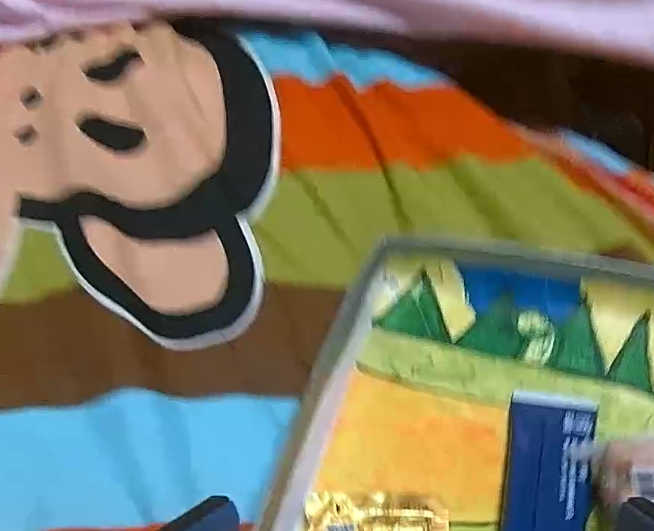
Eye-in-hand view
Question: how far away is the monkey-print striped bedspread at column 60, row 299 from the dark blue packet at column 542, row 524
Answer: 26.1 centimeters

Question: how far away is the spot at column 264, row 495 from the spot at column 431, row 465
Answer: 8.0 centimeters

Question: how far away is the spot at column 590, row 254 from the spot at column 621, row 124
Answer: 38.4 centimeters

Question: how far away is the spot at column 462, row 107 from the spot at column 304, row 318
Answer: 20.4 centimeters

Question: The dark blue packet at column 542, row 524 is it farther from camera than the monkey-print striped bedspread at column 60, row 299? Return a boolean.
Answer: False

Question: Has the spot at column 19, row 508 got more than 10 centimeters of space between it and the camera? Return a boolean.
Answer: True

